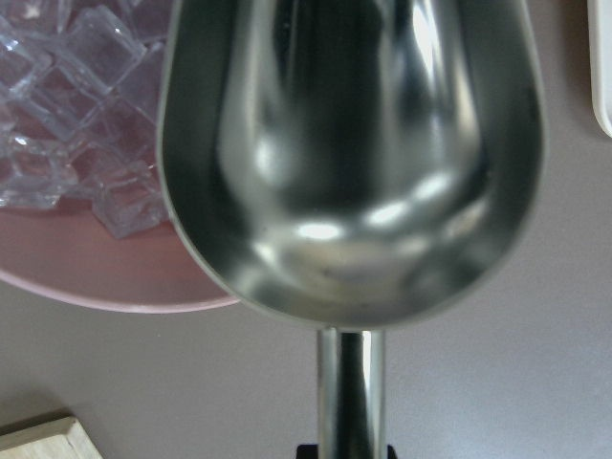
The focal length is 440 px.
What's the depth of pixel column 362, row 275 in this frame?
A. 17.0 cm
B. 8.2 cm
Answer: B. 8.2 cm
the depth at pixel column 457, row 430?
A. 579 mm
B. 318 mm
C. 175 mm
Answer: B. 318 mm
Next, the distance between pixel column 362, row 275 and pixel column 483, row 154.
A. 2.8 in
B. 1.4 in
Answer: B. 1.4 in
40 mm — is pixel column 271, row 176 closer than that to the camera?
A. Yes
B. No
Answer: B. No
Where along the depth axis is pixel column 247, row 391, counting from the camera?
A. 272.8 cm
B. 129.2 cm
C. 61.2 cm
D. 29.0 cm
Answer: D. 29.0 cm
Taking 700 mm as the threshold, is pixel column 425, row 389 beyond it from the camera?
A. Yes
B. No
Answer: B. No
